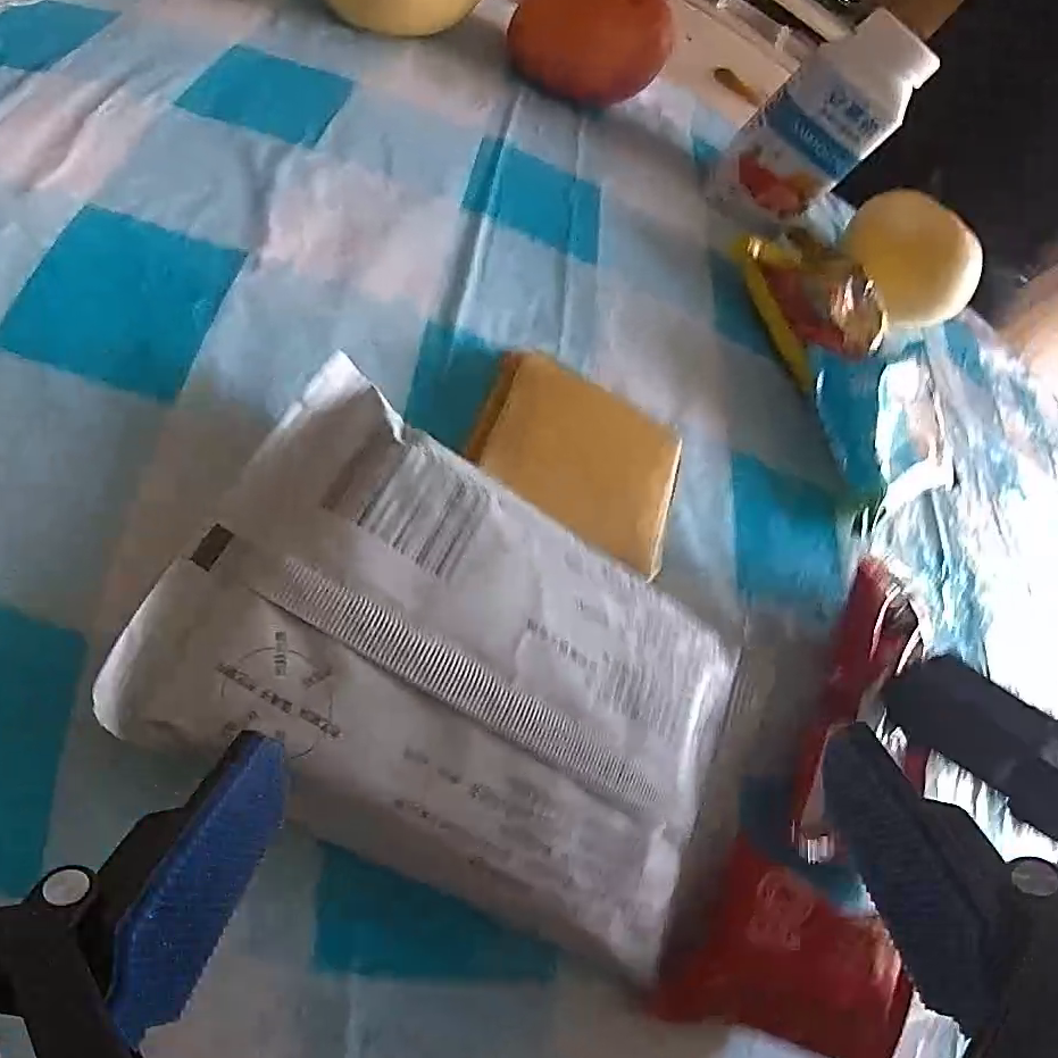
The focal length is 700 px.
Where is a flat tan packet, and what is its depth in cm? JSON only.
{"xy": [586, 464], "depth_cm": 18.8}
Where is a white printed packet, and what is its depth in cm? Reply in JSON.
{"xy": [444, 680], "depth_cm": 12.9}
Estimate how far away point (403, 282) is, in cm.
19.3
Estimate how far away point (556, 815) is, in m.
0.133
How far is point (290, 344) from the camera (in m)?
0.165
